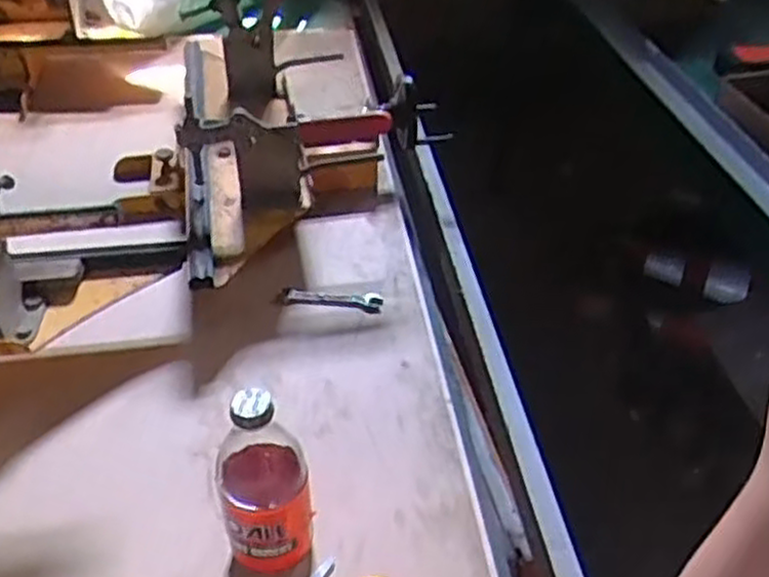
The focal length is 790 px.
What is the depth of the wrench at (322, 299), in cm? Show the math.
Opposite edges: (276, 298), (383, 304)
True size across the view: about 11.7 cm
Size in the image = sqrt((383 - 276)^2 + (304 - 298)^2) = 107 px
Depth = focal length * true size / size in the image = 790 * 11.7 / 107 = 86.4 cm
